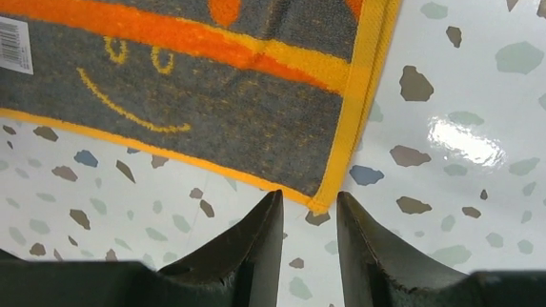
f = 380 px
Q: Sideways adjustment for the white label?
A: Just about 0.179 m to the left.
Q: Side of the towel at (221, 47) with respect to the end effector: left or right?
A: My answer: left.
